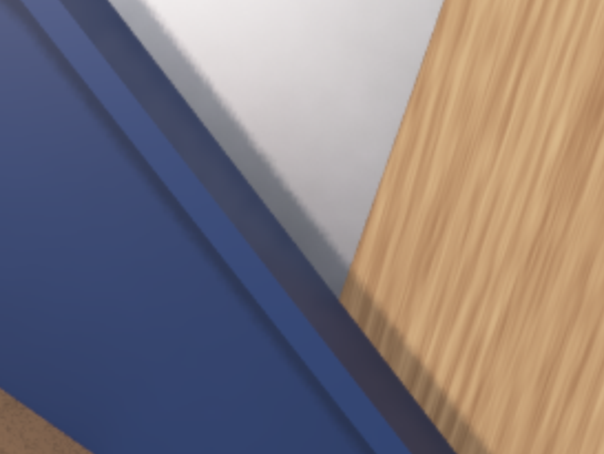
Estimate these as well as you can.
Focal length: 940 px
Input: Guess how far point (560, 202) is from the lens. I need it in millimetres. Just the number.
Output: 245
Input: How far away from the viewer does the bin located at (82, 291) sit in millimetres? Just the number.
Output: 255
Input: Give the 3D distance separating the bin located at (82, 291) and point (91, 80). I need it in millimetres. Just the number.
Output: 75
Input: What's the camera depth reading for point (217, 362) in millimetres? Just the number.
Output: 254
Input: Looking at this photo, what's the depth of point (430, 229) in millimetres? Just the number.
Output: 248
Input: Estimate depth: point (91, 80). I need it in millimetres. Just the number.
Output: 198
